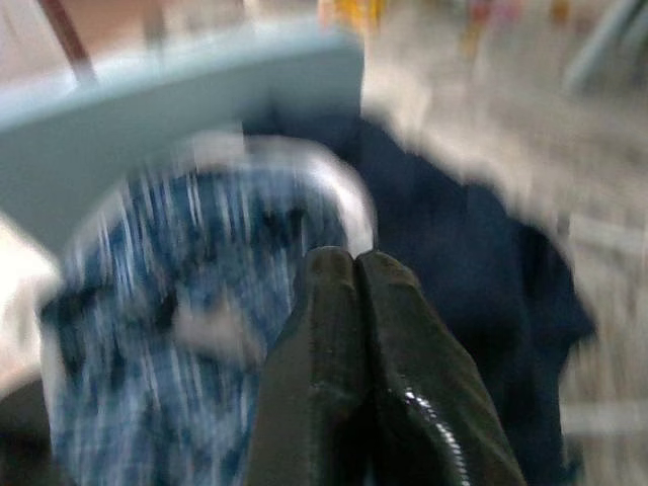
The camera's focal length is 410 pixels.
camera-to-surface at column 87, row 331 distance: 244 mm
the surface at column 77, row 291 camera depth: 257 mm
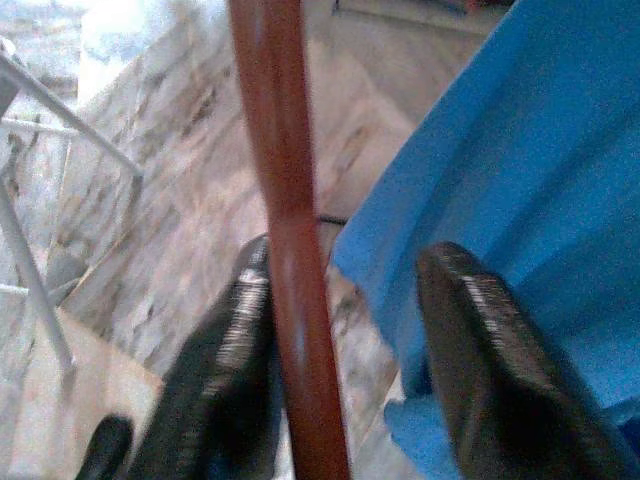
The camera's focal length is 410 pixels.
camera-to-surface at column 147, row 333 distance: 774 mm
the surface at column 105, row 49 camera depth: 1022 mm
